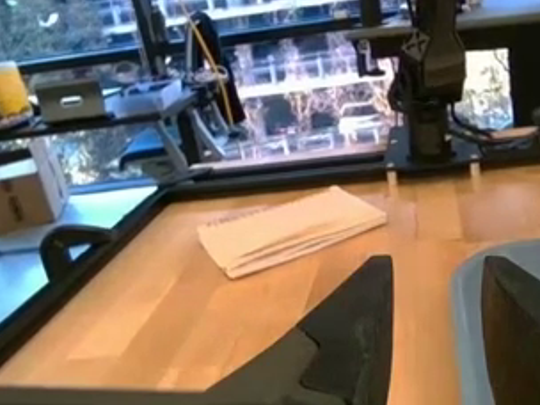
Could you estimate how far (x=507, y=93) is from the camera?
45.51 inches

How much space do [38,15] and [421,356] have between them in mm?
3514

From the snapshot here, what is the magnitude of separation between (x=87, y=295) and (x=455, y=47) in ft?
1.625

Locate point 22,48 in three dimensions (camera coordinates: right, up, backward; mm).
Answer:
(-1366, 871, -3512)

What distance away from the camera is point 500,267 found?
0.310ft

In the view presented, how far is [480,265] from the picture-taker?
0.473 metres

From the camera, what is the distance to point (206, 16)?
301.0 centimetres

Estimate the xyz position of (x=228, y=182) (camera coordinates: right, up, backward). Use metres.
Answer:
(-0.057, 0.031, -0.877)

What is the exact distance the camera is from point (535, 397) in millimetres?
72

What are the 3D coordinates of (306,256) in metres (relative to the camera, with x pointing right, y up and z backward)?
(0.040, -0.057, -0.613)

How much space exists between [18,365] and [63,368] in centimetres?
4.7

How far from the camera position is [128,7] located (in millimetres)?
3331

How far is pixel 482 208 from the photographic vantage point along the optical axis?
2.056 feet

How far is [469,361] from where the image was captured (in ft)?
1.199

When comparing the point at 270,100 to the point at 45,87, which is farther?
the point at 270,100

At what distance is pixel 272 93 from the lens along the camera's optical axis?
3251 mm

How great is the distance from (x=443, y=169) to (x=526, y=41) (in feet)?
1.650

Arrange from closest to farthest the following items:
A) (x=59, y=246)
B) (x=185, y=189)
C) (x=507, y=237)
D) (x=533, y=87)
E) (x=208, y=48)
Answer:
(x=507, y=237)
(x=59, y=246)
(x=185, y=189)
(x=533, y=87)
(x=208, y=48)

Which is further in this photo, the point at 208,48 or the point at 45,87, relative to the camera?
the point at 208,48

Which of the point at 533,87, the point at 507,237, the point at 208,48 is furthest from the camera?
the point at 208,48

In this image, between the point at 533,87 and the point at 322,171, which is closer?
the point at 322,171

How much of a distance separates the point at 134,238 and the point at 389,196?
12.76 inches

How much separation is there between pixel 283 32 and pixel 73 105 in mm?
1384
